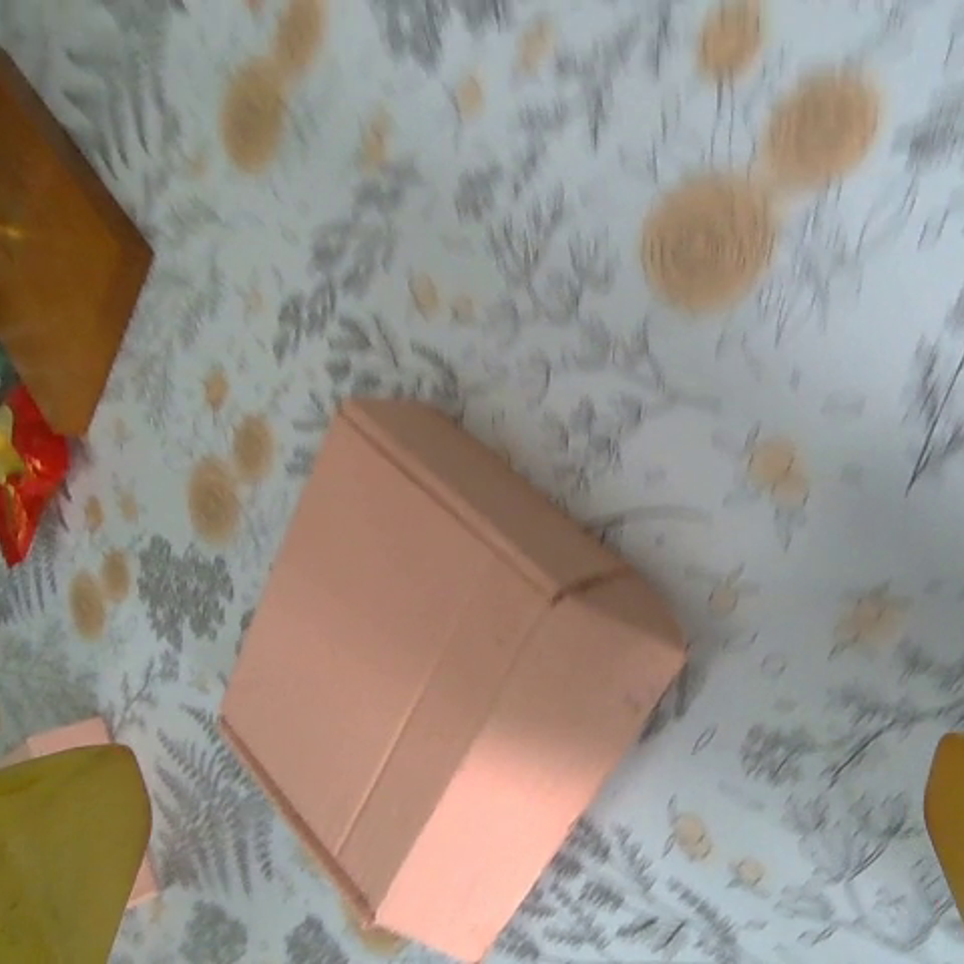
Query: Treating the picture as a map oriented with south at the top, which is further south: the wooden block at pixel 55,290 or the red snack packet at pixel 25,462?
Result: the wooden block
Query: Which image half, right or left, should the arm drop a lid in so it shares a side with the red snack packet at pixel 25,462?
Result: left
Query: If the photo is revealed on screen with an upward wipe, which of the wooden block at pixel 55,290 or the red snack packet at pixel 25,462 shows up first?
Result: the red snack packet
Query: Of the two sideways gaps around the red snack packet at pixel 25,462, is the gap to the left border the smaller one?
Result: yes
